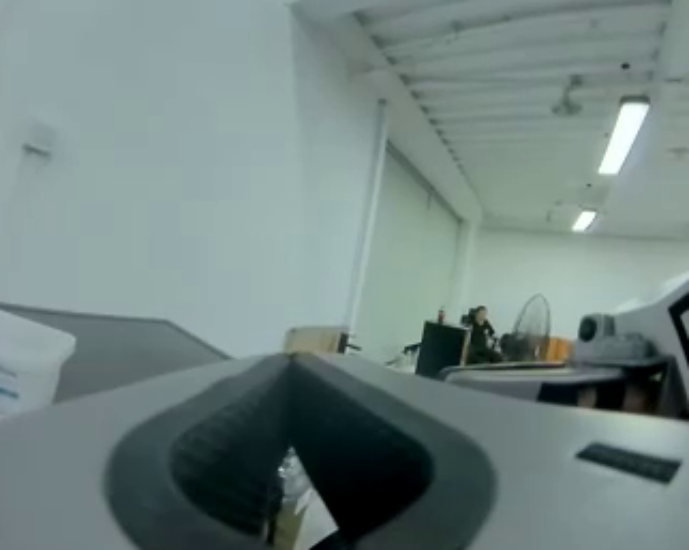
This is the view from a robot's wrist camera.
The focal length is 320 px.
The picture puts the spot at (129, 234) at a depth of 0.94 m.
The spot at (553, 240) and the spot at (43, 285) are 5.83 m apart.
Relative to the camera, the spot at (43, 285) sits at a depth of 0.74 m.
